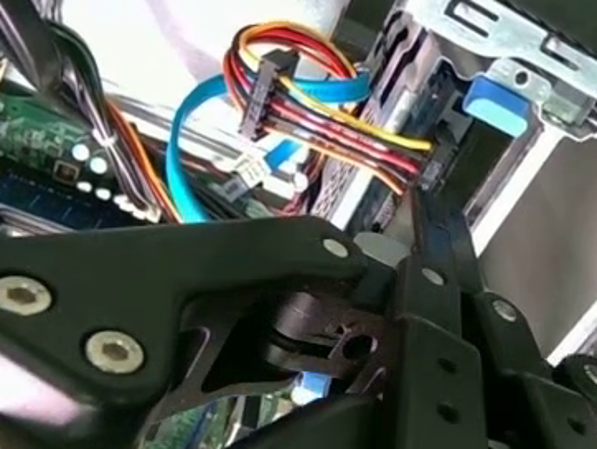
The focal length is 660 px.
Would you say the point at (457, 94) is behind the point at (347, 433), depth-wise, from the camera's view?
Yep
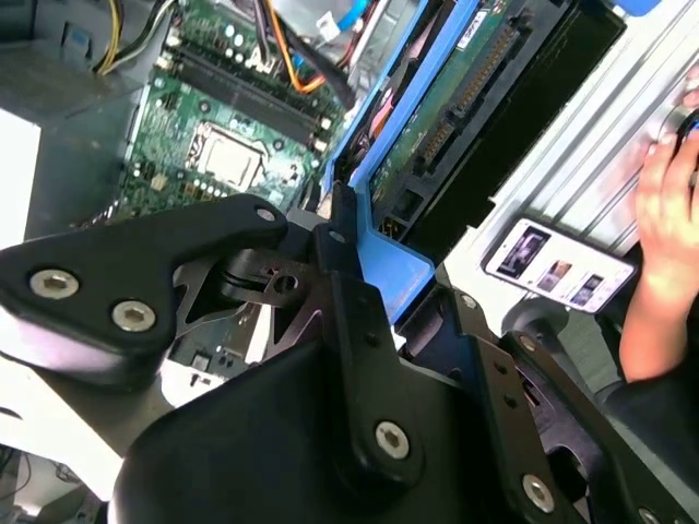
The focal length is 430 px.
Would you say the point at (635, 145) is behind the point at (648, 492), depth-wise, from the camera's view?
Yep
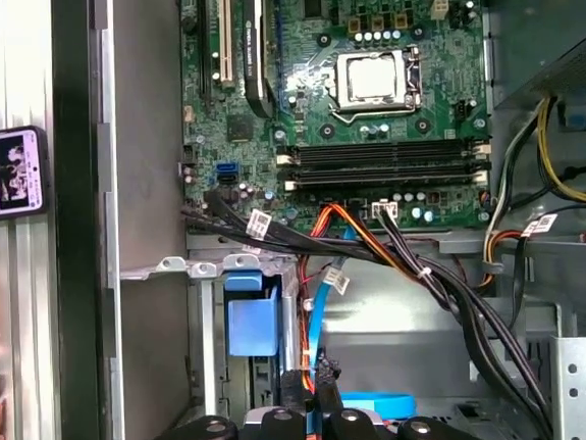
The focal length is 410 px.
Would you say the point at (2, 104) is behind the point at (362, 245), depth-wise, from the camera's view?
Yep
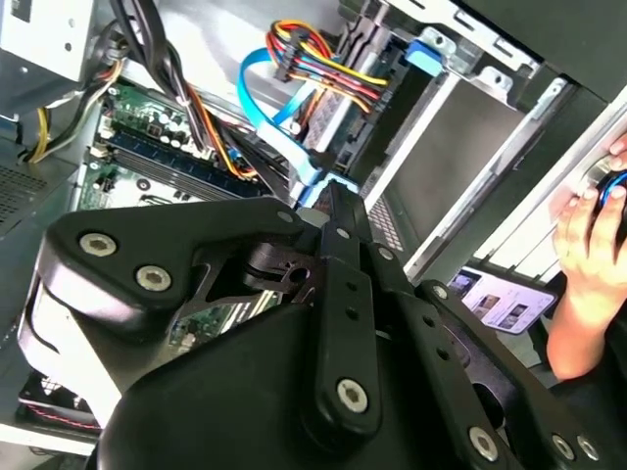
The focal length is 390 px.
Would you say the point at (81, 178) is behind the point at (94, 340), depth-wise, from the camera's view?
Yep
